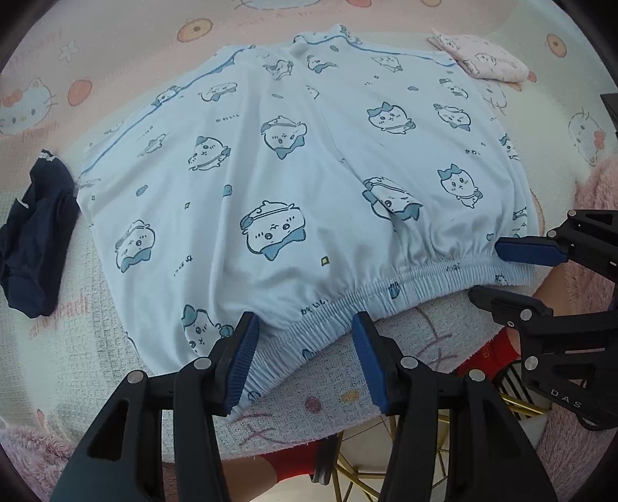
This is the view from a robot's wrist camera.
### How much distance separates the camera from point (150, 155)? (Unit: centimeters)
16.0 cm.

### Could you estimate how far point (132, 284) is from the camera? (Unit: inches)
4.8 in.

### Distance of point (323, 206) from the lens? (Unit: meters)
0.128 m.

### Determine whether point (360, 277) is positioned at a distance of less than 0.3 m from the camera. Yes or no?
Yes.

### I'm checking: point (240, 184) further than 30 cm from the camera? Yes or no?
No.

